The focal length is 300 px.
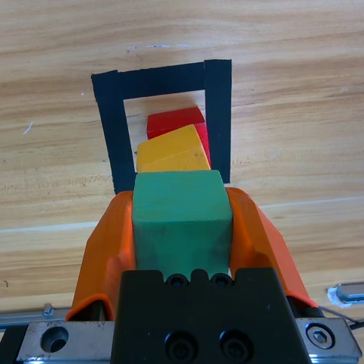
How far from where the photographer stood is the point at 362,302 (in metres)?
0.332

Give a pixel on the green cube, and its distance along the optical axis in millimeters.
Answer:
[180,221], 119 millimeters

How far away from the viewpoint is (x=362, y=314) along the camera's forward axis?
0.366m

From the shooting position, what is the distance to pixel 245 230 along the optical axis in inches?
4.34

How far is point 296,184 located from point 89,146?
0.598 feet

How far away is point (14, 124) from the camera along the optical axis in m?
0.226

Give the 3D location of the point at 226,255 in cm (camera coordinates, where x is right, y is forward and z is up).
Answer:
(1.9, 12.9, -3.1)

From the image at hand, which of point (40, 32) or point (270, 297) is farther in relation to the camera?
point (40, 32)

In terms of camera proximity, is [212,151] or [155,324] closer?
[155,324]

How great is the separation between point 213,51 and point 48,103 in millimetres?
128

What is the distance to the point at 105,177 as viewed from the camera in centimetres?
25.4

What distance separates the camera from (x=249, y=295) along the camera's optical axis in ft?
0.249

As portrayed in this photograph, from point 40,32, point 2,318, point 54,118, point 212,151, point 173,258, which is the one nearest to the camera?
point 173,258

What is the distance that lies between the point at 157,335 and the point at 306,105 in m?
0.221

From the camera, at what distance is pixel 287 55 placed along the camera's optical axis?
21.9 centimetres

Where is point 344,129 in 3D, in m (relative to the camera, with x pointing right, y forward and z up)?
(0.131, 0.250, 0.043)

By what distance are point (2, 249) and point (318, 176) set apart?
0.307 metres

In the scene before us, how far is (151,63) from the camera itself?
0.701ft
